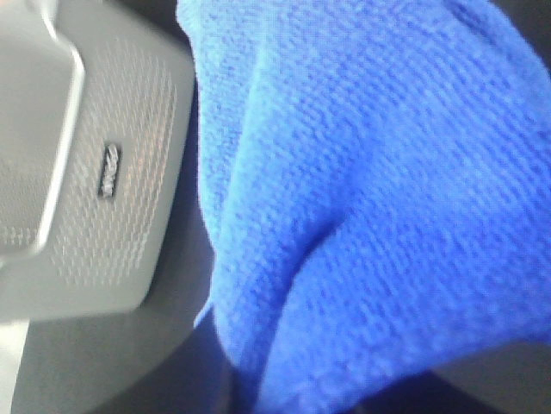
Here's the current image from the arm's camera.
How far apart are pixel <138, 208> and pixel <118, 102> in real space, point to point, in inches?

approximately 5in

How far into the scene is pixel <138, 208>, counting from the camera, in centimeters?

approximately 49cm

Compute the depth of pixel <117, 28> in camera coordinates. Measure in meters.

approximately 0.42m

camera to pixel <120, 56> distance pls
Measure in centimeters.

approximately 43cm

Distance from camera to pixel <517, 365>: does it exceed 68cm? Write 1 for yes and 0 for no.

0

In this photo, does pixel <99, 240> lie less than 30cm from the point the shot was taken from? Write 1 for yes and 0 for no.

0

